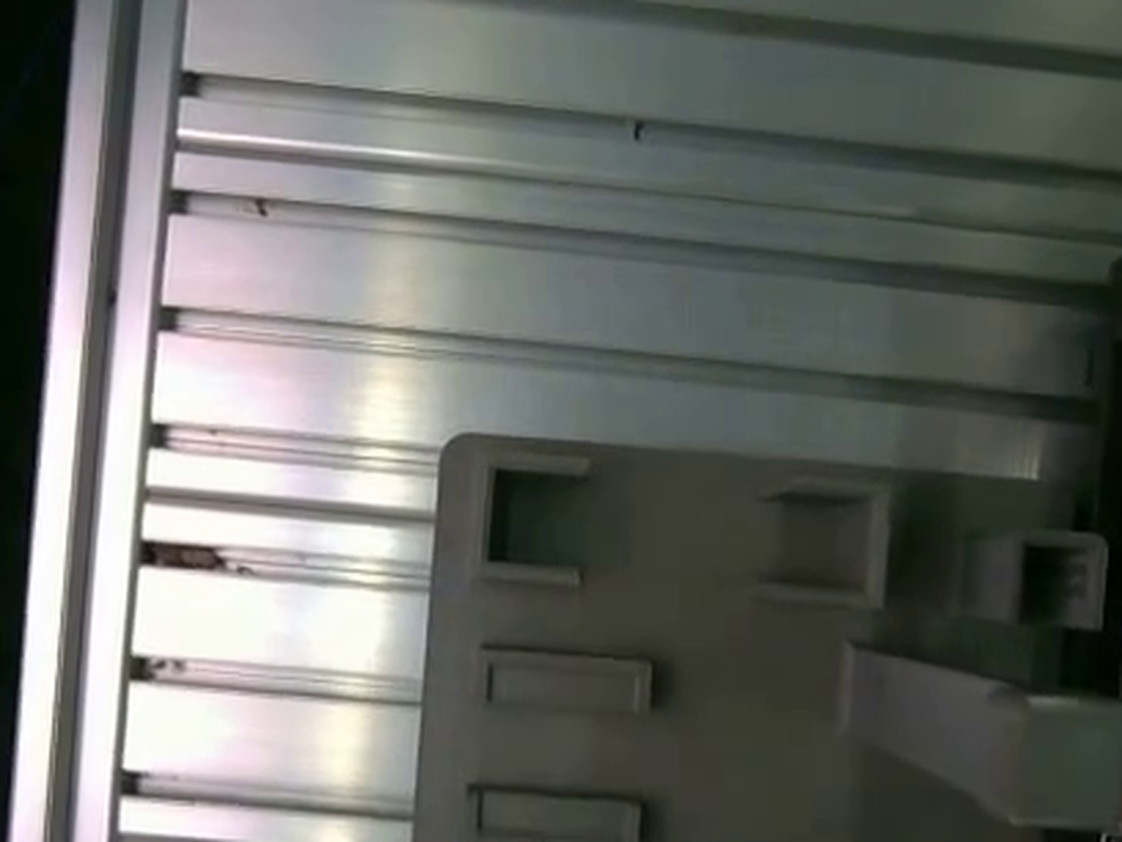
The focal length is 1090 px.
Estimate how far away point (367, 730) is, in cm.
37.3
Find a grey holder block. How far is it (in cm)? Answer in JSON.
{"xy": [1038, 760], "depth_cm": 23.2}
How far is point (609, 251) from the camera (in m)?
0.371
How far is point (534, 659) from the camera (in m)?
0.355
